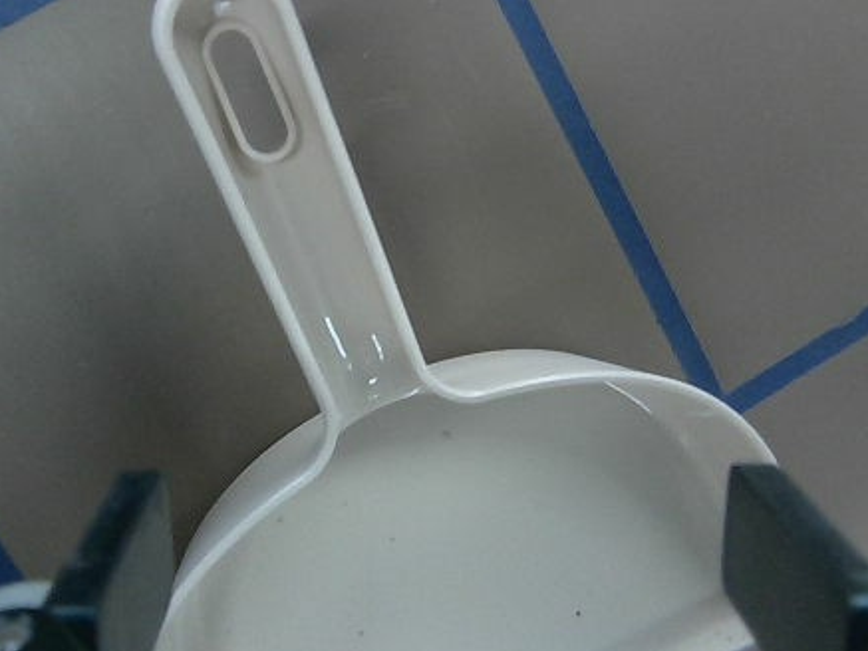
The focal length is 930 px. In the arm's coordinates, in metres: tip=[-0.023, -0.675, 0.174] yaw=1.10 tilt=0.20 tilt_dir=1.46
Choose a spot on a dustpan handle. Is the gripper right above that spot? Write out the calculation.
Dustpan handle: pixel (273, 147)
Spot straight below the gripper: (337, 307)
Offset right in the picture ≈ -0.019 m
Offset up in the picture ≈ 0.053 m
Picture right, in the arm's axes = (cos(yaw), sin(yaw)) = (cos(1.10), sin(1.10)) = (0.454, 0.891)
Picture up, in the arm's axes = (-sin(yaw), cos(yaw)) = (-0.891, 0.454)
Move = offset right × picture right + offset up × picture up = -0.019 × (0.454, 0.891) + 0.053 × (-0.891, 0.454) = (-0.056, 0.007) m
Target = tip + move = (-0.023, -0.675) + (-0.056, 0.007) = (-0.079, -0.668) m
Length of the move = √((-0.056)² + 0.007²) = 0.056 m
Lined up (within 0.02 m)? 0.056 ≥ 0.02, so no
